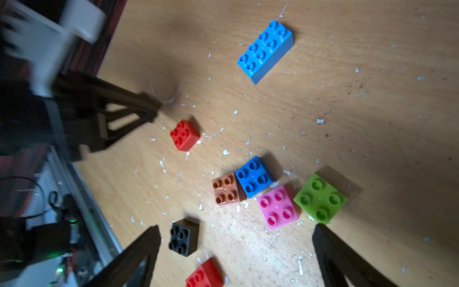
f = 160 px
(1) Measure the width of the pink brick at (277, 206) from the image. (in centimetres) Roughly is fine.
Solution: 3 centimetres.
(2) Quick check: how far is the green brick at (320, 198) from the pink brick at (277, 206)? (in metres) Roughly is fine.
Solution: 0.04 metres.
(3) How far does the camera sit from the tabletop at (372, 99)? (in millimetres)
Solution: 151 millimetres.
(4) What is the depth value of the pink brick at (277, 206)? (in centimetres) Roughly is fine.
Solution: 16 centimetres.
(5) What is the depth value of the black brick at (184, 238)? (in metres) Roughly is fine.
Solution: 0.20 metres.
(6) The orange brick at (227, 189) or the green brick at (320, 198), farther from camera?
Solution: The orange brick.
